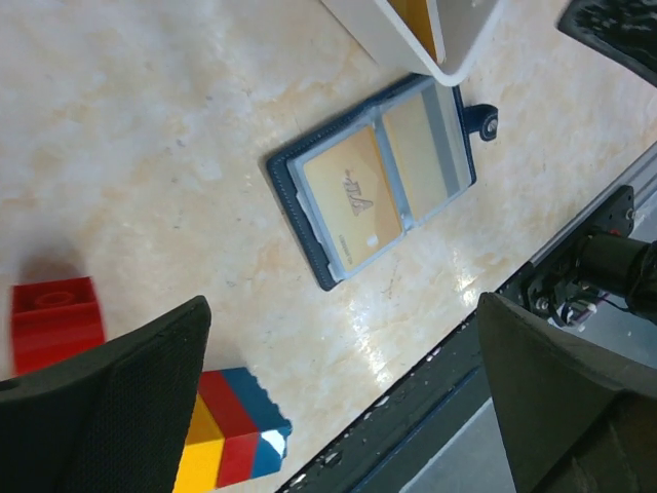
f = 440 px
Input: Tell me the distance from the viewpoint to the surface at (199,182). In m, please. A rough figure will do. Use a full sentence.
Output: Relative to the camera, the surface at (199,182) sits at a depth of 0.25 meters.
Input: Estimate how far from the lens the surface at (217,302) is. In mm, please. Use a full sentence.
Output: The range from the camera to the surface at (217,302) is 273 millimeters.
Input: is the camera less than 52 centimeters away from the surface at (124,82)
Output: Yep.
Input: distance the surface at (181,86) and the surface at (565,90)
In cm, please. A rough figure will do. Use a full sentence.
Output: In the real scene, the surface at (181,86) and the surface at (565,90) are separated by 34 centimeters, point to point.
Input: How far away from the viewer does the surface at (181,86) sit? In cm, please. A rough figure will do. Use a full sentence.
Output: The surface at (181,86) is at a depth of 23 centimeters.
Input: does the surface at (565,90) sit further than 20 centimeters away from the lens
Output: Yep.
